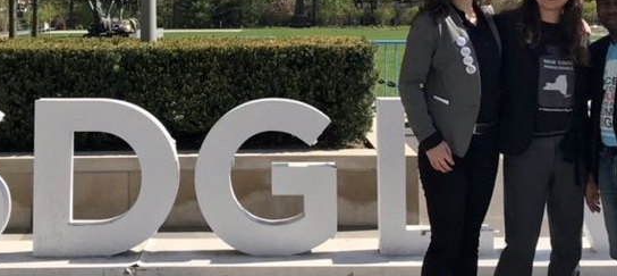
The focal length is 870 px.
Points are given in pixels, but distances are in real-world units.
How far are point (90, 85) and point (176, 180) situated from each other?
6.75ft

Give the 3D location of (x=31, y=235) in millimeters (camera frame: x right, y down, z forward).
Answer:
(-2113, 744, 6492)

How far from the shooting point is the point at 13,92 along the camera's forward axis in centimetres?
702

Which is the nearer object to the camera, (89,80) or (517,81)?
(517,81)

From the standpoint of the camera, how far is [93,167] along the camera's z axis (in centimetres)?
667

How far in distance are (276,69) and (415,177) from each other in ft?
4.73

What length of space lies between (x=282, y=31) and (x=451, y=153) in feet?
180

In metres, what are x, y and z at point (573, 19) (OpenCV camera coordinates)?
(1.13, -0.50, 3.79)

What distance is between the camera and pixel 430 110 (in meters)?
3.77

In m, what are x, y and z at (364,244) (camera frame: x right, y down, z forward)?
(0.38, 0.72, 5.89)

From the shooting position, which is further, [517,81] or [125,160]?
[125,160]

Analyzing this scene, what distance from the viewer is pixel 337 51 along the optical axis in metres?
7.18

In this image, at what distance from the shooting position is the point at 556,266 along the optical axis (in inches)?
158

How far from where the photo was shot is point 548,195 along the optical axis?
3.91 m

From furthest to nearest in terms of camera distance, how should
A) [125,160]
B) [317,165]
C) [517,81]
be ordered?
[125,160] > [317,165] > [517,81]

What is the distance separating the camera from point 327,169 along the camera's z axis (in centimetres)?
539

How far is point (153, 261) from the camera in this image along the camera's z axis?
17.7ft

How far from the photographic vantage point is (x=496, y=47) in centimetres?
380

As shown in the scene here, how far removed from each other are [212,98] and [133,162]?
36.3 inches

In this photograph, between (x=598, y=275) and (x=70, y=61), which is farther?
(x=70, y=61)

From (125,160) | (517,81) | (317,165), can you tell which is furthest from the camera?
(125,160)

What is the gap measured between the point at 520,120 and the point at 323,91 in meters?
3.64

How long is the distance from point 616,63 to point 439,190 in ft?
2.97
